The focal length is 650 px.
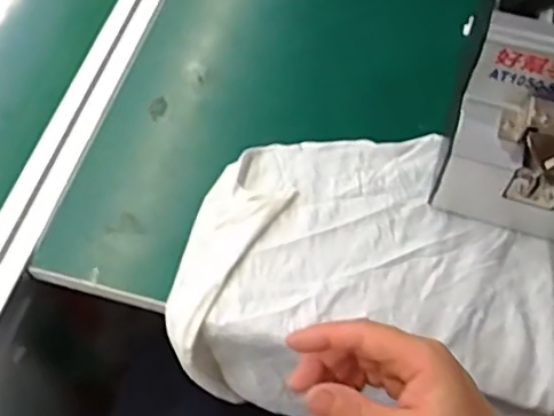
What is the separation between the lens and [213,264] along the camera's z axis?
0.50m

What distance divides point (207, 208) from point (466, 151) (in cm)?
20.5

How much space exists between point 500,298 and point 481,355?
47mm

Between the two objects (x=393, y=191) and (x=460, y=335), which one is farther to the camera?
(x=393, y=191)

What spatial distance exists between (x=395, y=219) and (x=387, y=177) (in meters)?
0.04

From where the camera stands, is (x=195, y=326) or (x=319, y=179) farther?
(x=319, y=179)

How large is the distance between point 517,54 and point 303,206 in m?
0.20

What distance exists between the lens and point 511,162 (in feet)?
1.50

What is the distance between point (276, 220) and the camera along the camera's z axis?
521 mm

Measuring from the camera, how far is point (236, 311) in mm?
485

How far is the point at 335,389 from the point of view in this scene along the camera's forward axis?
1.191ft

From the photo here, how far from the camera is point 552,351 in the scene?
46.5 centimetres

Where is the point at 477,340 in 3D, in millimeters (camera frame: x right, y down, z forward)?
(142, 93, 473)

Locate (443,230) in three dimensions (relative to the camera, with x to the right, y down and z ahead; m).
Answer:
(0.130, 0.017, 0.516)

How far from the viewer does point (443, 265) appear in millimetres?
506

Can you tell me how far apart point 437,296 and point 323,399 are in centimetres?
16.4

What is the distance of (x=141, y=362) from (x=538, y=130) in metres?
0.39

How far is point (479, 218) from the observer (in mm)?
515

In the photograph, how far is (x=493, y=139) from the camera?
0.46 meters

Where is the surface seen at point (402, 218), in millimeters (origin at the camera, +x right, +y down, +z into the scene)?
(100, 7, 524)

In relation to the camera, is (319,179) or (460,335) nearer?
(460,335)
